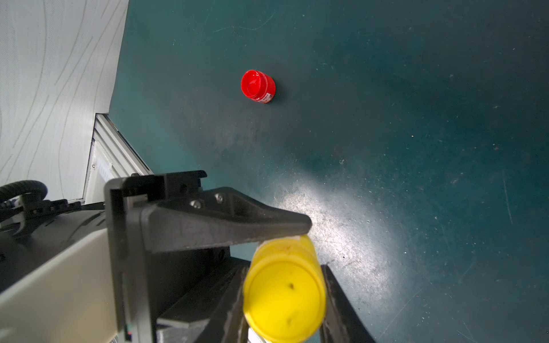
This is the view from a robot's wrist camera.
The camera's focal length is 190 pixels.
I need to know which is nearer the camera, the yellow lid seen at (283, 296) or the point at (304, 80). yellow lid seen at (283, 296)
the depth at the point at (507, 13)? Report lengths in metres. Roughly is fine. Just the number. 0.15
Is the point at (211, 294) less than 0.25 m away from where the picture was taken? (yes/no) yes
Could you estimate how far the point at (505, 325) is from the camera? Report lengths in metres. Roughly is fine. Just the number. 0.17
depth of the point at (383, 181)
Report lengths in metres. Roughly is fine. Just the number. 0.21
